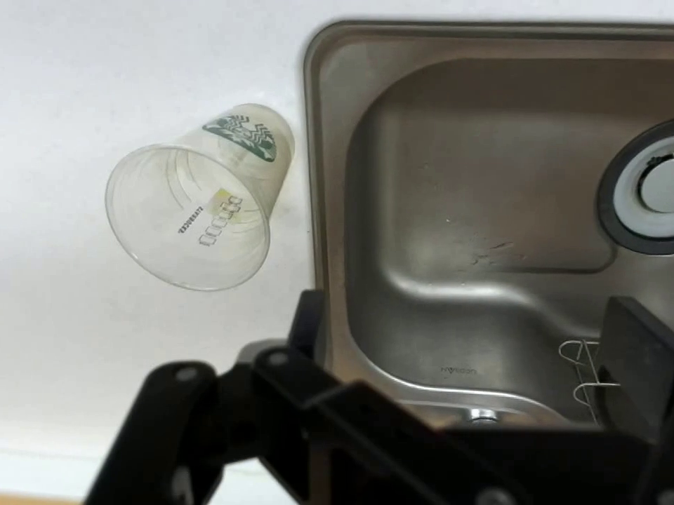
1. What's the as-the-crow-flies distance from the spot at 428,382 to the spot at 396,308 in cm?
About 11.6 centimetres.
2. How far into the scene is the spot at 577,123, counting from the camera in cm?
About 56.6 centimetres.
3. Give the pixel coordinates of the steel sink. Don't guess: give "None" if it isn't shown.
465,139
